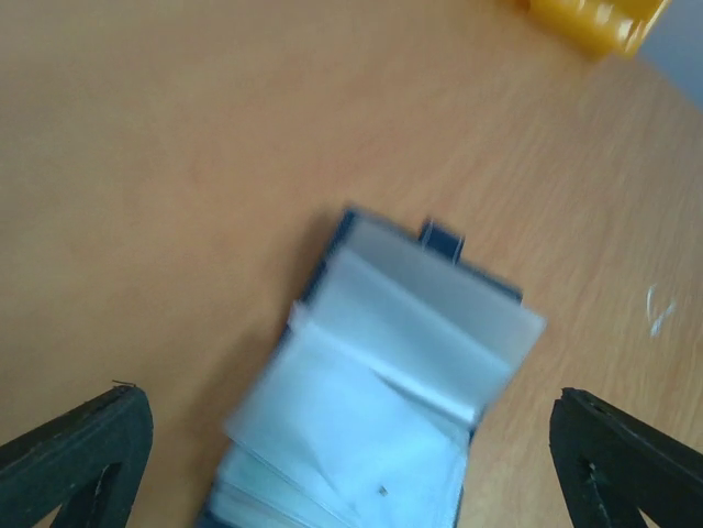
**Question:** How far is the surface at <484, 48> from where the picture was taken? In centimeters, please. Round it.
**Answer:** The surface at <484, 48> sits 38 centimeters from the camera.

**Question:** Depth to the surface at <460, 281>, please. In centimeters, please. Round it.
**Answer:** The depth of the surface at <460, 281> is 19 centimeters.

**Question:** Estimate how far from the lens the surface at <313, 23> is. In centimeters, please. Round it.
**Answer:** From where the picture was taken, the surface at <313, 23> is about 31 centimeters away.

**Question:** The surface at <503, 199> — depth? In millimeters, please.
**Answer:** Relative to the camera, the surface at <503, 199> sits at a depth of 300 millimeters.

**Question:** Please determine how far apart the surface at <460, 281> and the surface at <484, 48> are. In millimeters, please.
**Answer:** The estimated distance from the surface at <484, 48> to the surface at <460, 281> is 287 millimeters.

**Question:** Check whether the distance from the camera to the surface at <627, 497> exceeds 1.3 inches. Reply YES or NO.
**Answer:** YES.

